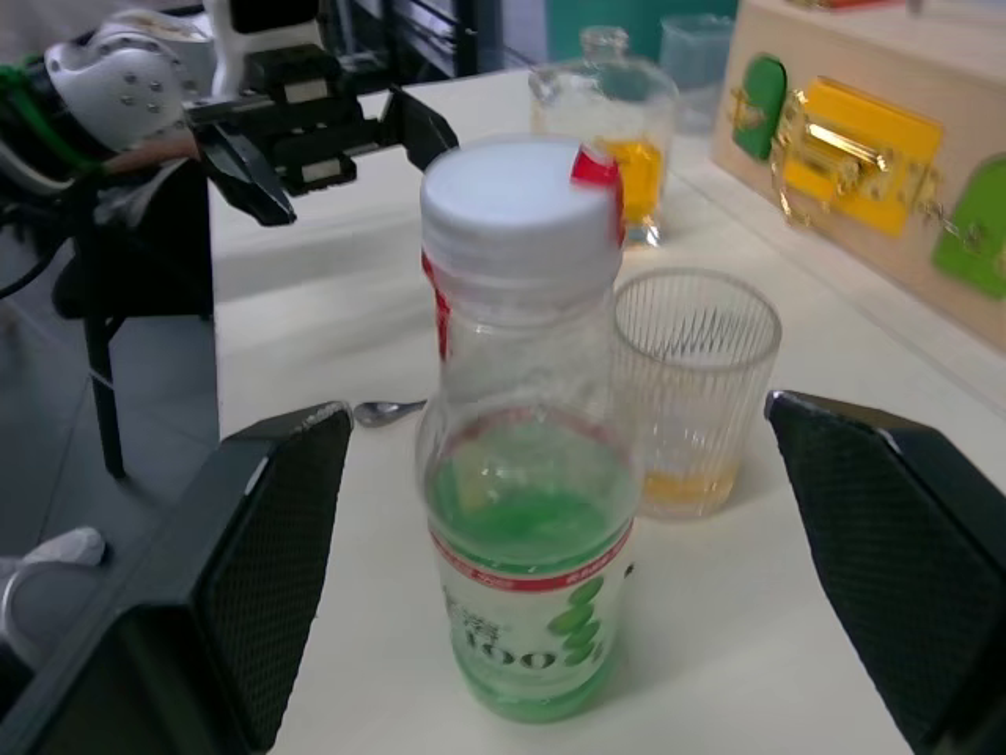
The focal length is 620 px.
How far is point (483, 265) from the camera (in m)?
0.112
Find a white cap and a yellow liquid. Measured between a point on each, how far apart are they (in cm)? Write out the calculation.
White cap: at (519, 235), depth: about 10.8 cm
Yellow liquid: at (640, 161), depth: about 40.4 cm
Gap across the image: about 14.4 cm
Depth gap = 40.4 - 10.8 = 29.6 cm
Straight-line distance = sqrt(gap across the image^2 + depth gap^2) = sqrt(14.4^2 + 29.6^2) = 32.9 cm
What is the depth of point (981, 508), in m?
0.063
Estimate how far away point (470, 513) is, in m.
0.155
